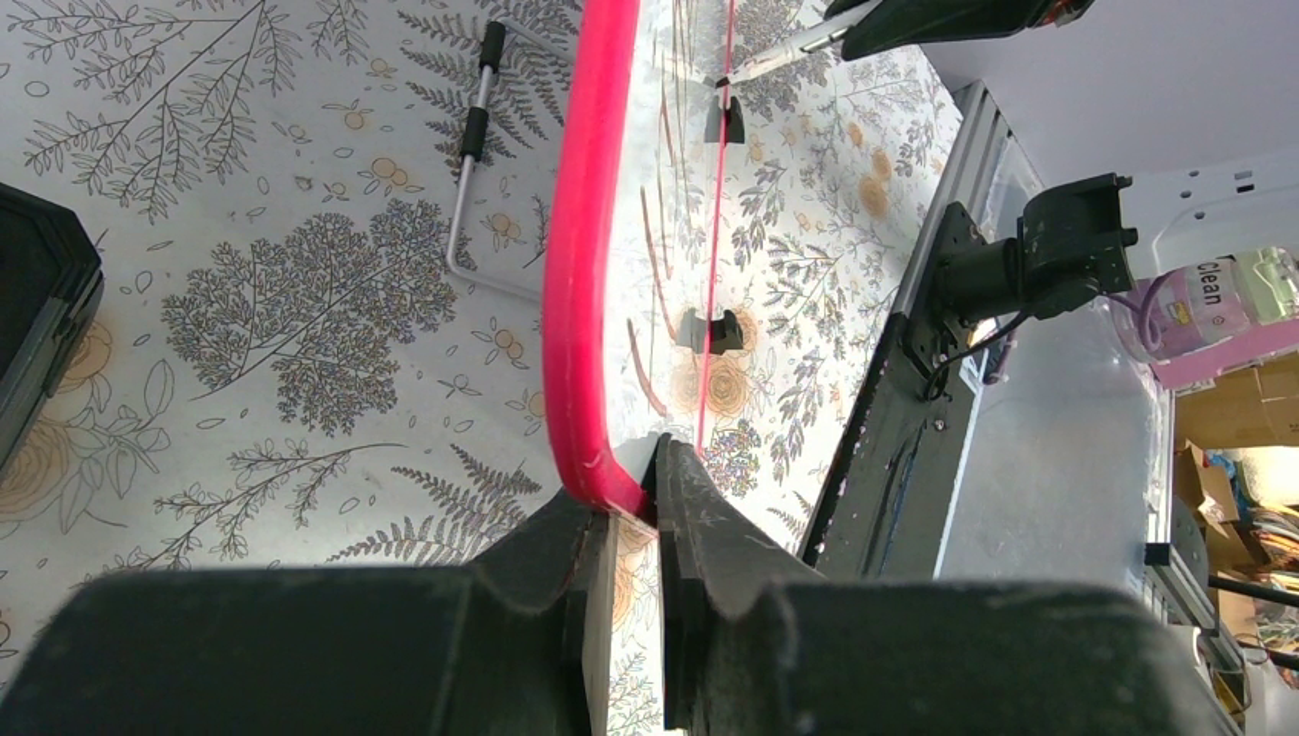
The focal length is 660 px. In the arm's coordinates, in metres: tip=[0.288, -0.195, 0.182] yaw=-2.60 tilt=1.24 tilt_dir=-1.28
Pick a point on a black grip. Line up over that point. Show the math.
Black grip: pixel (475, 126)
Spot straight below the gripper: (412, 507)
Error right in the image ≈ 0.008 m
Error up in the image ≈ 0.186 m
Image right, in the arm's axes = (cos(yaw), sin(yaw)) = (cos(-2.60), sin(-2.60)) = (-0.857, -0.516)
Image up, in the arm's axes = (-sin(yaw), cos(yaw)) = (0.516, -0.857)
Move = error right · image right + error up · image up = 0.008 · (-0.857, -0.516) + 0.186 · (0.516, -0.857) = (0.089, -0.164) m
New position = tip + move = (0.288, -0.195) + (0.089, -0.164) = (0.377, -0.359) m
Distance to move = √(0.089² + (-0.164)²) = 0.187 m
Already lined up (within 0.02 m)? 0.187 ≥ 0.02, so no
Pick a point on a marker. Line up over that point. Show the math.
Marker: pixel (765, 62)
Spot straight below the gripper: (412, 507)
Error right in the image ≈ 0.092 m
Error up in the image ≈ 0.185 m
Image right, in the arm's axes = (cos(yaw), sin(yaw)) = (cos(-2.60), sin(-2.60)) = (-0.857, -0.516)
Image up, in the arm's axes = (-sin(yaw), cos(yaw)) = (0.516, -0.857)
Move = error right · image right + error up · image up = 0.092 · (-0.857, -0.516) + 0.185 · (0.516, -0.857) = (0.017, -0.206) m
New position = tip + move = (0.288, -0.195) + (0.017, -0.206) = (0.305, -0.401) m
Distance to move = √(0.017² + (-0.206)²) = 0.207 m
Already lined up (within 0.02 m)? 0.207 ≥ 0.02, so no
